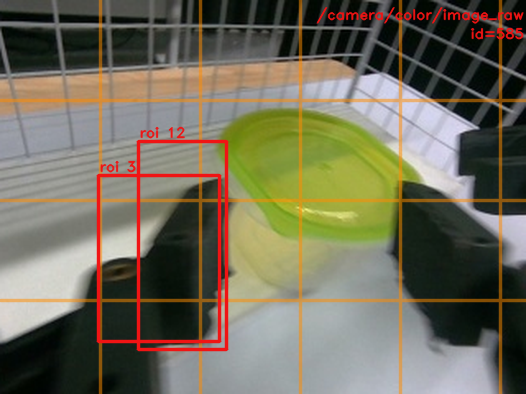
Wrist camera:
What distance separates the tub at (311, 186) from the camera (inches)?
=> The tub at (311, 186) sits about 6.8 inches away.
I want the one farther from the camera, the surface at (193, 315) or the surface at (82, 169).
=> It's the surface at (82, 169).
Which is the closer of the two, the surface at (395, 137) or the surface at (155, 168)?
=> The surface at (155, 168), by the look of it.
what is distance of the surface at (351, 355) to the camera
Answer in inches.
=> Looks like 7.4 inches.
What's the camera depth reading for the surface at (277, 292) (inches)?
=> Depth: 7.6 inches.
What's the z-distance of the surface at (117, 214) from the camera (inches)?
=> It's roughly 8.1 inches from the lens.
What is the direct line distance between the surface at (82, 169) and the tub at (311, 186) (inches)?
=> Approximately 5.7 inches.
